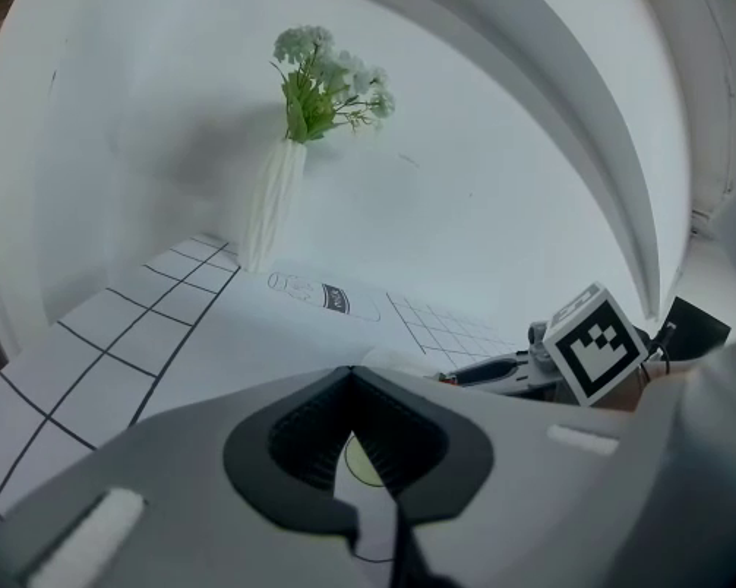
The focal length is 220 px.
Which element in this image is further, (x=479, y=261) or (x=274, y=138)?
(x=479, y=261)

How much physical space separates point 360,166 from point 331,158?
58 millimetres

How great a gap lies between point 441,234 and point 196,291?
480mm

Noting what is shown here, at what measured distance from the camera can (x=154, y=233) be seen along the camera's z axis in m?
0.326

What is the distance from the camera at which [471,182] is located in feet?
1.459

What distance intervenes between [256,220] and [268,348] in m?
0.188

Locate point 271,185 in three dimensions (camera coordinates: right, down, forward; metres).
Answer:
(-0.135, -0.151, 0.268)

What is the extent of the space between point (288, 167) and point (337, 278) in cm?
23.8

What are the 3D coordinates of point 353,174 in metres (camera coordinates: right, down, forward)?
(-0.026, -0.227, 0.382)

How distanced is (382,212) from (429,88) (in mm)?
282

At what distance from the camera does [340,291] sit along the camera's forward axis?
40.5 cm

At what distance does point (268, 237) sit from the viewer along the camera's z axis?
309 millimetres

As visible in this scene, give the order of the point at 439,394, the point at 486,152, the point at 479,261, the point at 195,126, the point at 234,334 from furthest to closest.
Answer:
1. the point at 479,261
2. the point at 486,152
3. the point at 195,126
4. the point at 234,334
5. the point at 439,394

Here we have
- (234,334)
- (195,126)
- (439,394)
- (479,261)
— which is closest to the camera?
(439,394)

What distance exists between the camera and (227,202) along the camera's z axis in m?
0.345

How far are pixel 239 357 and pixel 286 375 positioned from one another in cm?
4.6

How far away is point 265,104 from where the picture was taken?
0.280 meters

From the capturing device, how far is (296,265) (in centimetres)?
42.2

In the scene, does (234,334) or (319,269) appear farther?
(319,269)

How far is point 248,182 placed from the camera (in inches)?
13.31

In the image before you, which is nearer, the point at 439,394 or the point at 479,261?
the point at 439,394

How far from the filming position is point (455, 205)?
0.463m

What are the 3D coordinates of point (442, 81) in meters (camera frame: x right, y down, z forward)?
(0.163, -0.431, 0.322)
